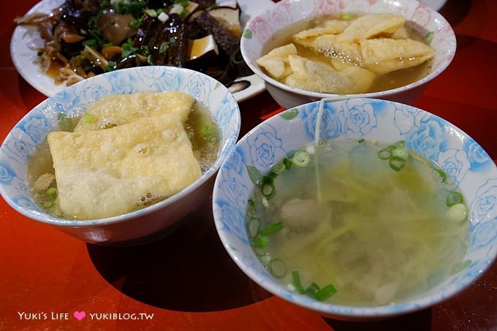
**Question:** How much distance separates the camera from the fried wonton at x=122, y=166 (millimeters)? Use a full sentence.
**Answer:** The range from the camera to the fried wonton at x=122, y=166 is 368mm.

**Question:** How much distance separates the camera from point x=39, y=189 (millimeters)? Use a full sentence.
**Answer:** The range from the camera to point x=39, y=189 is 369mm.

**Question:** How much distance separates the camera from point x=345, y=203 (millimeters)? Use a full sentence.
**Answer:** The range from the camera to point x=345, y=203 is 340mm.

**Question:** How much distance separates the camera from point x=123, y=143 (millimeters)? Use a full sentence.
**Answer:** The range from the camera to point x=123, y=143 is 378mm.

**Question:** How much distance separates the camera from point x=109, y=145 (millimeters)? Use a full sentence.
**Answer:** The range from the camera to point x=109, y=145 is 377mm.

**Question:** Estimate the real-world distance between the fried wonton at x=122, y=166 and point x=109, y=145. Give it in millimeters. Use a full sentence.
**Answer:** The distance from the fried wonton at x=122, y=166 to point x=109, y=145 is 18mm.

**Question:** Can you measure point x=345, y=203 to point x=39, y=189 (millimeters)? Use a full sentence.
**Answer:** Measured in 3D, the distance from point x=345, y=203 to point x=39, y=189 is 178mm.

